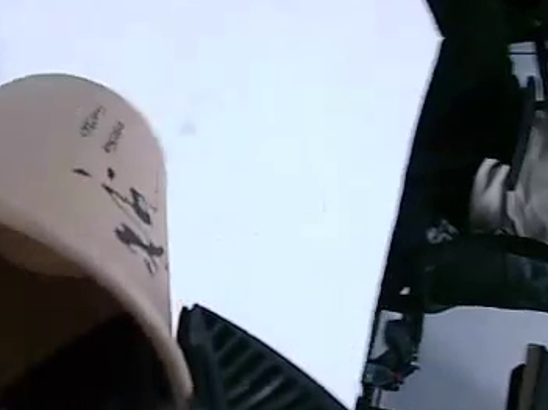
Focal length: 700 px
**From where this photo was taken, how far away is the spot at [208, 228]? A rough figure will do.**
28 cm.

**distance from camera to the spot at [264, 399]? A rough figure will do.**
Around 11 cm.

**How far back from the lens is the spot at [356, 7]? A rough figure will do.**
The spot at [356, 7] sits about 39 cm away.

